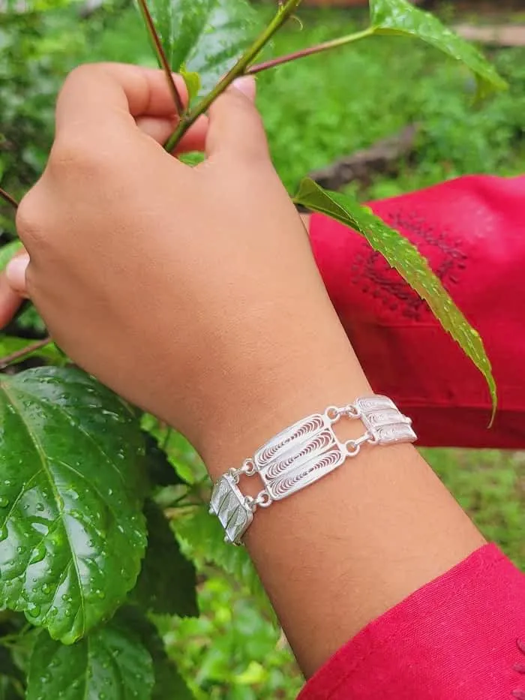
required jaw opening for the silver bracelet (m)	0.016
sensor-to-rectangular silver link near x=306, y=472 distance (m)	0.301
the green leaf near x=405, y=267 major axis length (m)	0.080
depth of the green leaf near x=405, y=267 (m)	0.300
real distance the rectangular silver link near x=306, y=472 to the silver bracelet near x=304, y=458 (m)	0.004
